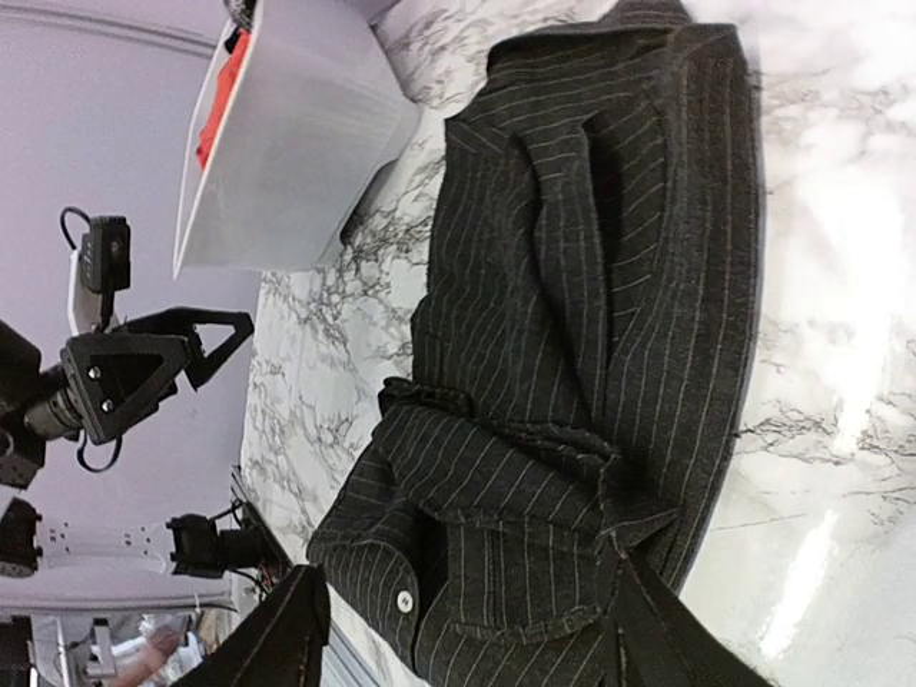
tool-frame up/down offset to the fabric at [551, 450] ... down: 6 cm
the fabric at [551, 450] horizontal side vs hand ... right
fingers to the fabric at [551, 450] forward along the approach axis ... 13 cm
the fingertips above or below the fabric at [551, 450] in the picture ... below
